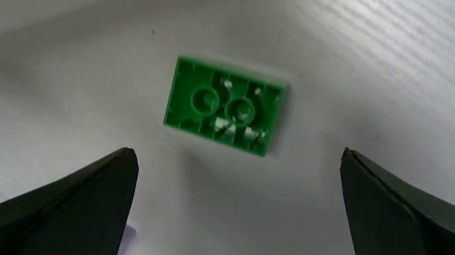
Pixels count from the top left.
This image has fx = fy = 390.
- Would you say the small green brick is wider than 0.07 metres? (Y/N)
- N.
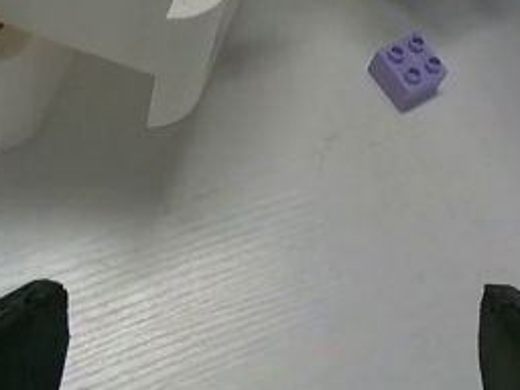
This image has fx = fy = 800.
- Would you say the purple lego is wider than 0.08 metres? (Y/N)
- N.
